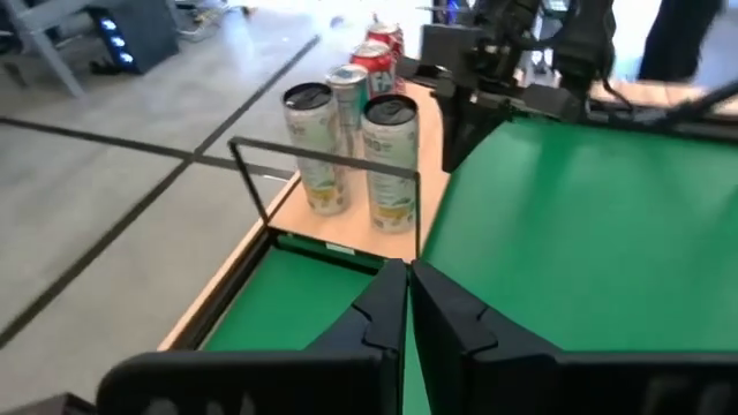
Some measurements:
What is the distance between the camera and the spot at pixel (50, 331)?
150.9 cm
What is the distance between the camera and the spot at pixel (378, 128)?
35.6 cm
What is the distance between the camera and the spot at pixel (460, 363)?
6.2 cm
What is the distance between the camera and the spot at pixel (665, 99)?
67.4 cm
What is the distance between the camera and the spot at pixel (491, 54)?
32.6 cm
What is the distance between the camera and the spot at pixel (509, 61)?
34.0 cm
